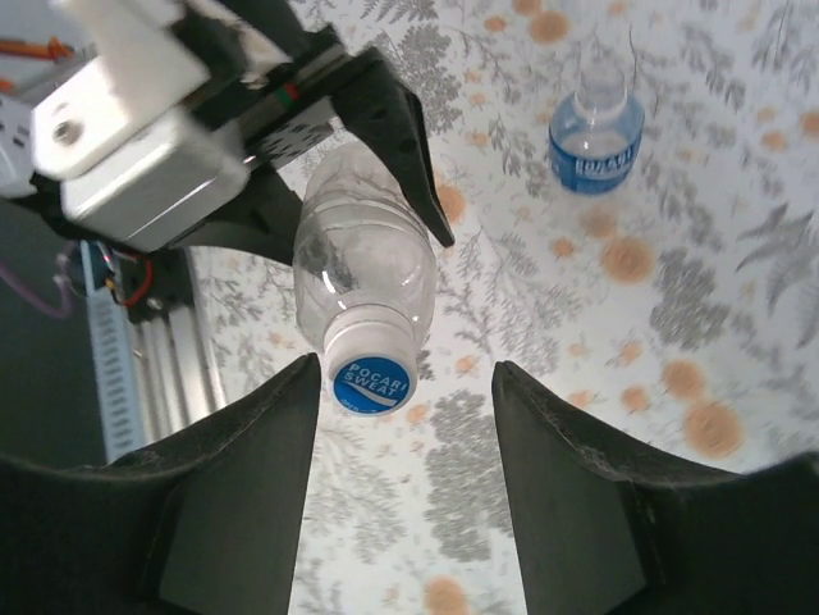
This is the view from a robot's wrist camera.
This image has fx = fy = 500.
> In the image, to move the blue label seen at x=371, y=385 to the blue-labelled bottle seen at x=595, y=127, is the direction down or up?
Up
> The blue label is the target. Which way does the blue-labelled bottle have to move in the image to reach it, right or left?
Left
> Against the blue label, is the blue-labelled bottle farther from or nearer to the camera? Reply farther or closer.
Farther
